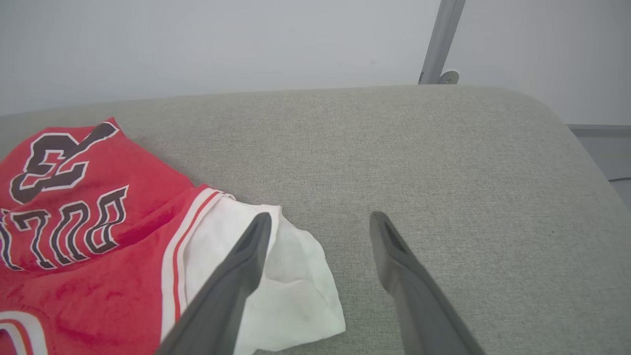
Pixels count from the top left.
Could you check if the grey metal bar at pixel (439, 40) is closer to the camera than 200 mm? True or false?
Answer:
false
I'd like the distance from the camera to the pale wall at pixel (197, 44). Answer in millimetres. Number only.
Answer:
454
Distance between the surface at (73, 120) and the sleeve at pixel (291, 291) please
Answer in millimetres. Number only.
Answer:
430
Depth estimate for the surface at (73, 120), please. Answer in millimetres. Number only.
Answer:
359
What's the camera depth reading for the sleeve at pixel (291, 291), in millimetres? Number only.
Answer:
177
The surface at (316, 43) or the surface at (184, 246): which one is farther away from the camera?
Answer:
surface at (316, 43)
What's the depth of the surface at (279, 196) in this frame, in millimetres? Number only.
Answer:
245
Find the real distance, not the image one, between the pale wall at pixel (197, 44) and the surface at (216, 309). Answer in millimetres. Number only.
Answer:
520
